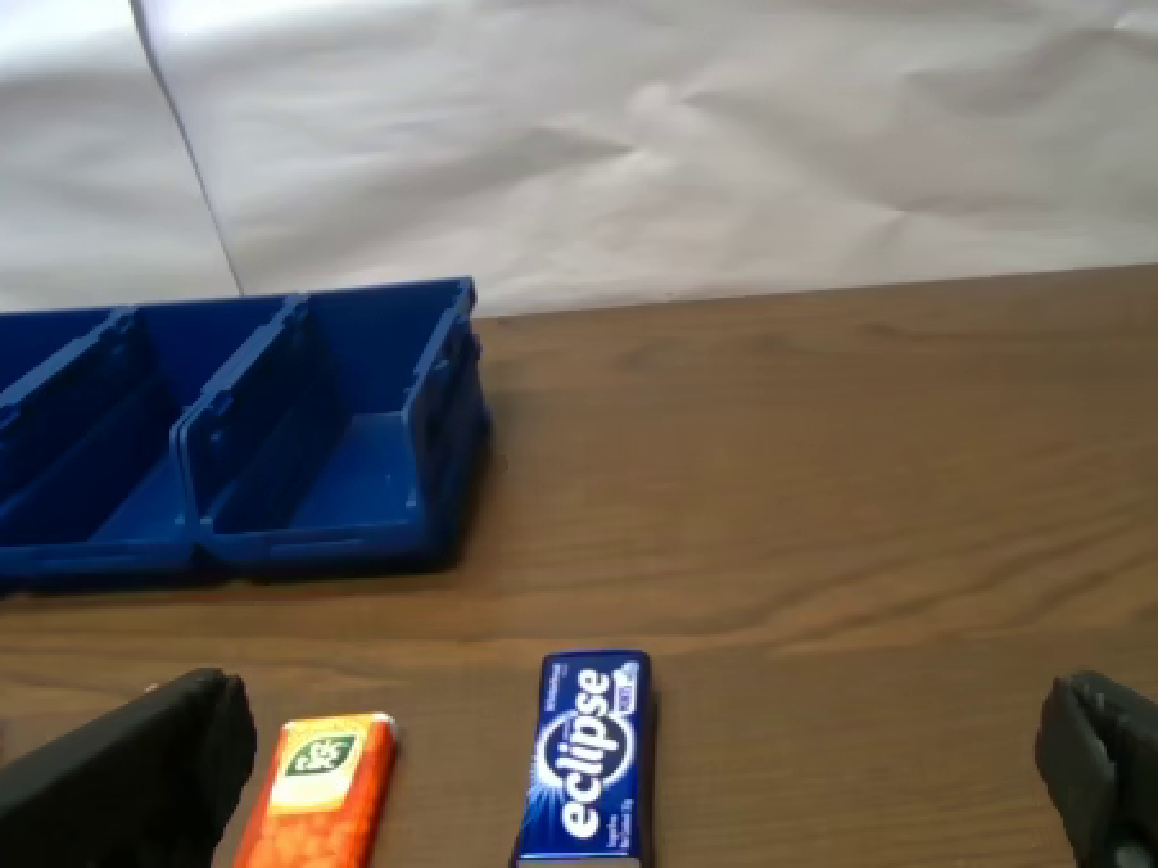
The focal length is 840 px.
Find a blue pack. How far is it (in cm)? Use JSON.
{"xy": [589, 753], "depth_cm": 26.2}
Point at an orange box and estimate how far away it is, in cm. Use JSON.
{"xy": [317, 787], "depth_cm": 26.6}
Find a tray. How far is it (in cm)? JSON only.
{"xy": [178, 445], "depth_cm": 34.0}
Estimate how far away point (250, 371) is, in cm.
38.7
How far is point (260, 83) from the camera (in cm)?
52.3
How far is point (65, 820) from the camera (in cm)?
6.7
